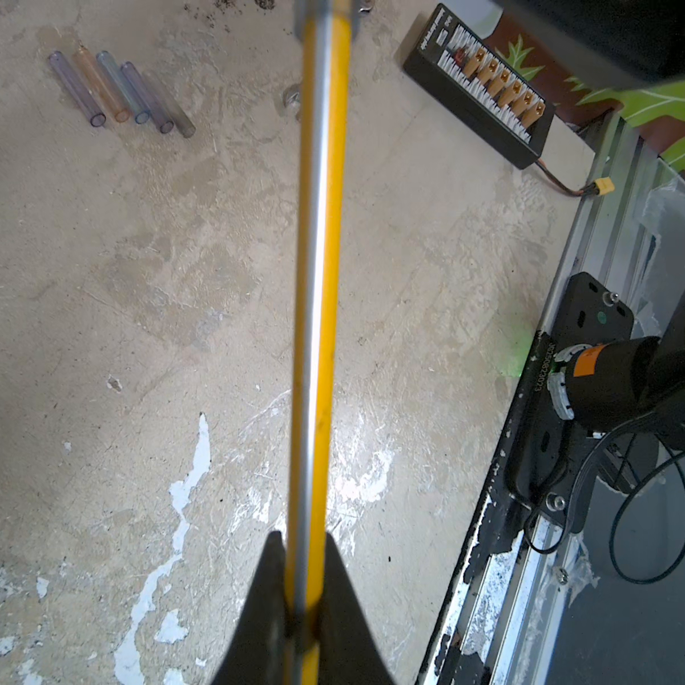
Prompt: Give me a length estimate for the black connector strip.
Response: about 5.6in

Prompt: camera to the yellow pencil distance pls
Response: about 2.4in

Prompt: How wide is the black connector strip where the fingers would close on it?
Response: about 2.7in

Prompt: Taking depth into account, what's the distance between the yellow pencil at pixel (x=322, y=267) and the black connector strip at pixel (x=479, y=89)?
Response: about 14.5in

